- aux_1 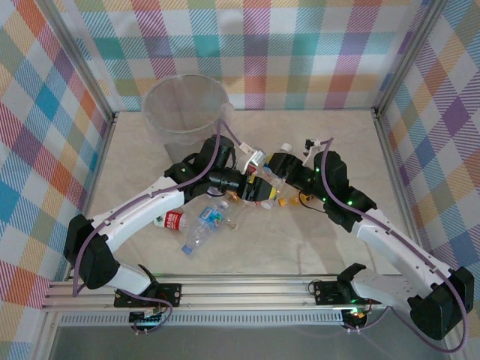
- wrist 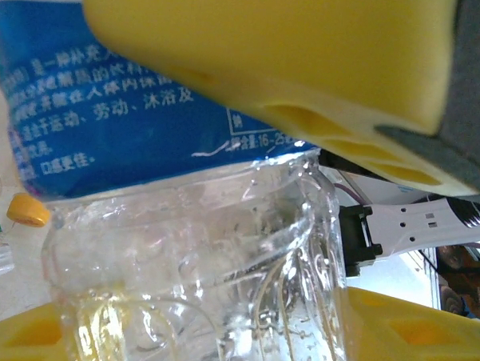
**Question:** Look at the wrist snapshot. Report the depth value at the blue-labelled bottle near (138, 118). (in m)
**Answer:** 0.056

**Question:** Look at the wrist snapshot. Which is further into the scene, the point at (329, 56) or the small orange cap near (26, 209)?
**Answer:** small orange cap near (26, 209)

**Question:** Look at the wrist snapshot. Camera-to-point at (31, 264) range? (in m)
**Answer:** 0.268

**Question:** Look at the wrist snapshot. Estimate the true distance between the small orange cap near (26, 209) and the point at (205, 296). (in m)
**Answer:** 0.241

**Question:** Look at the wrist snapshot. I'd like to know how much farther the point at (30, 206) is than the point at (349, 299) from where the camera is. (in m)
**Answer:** 0.165

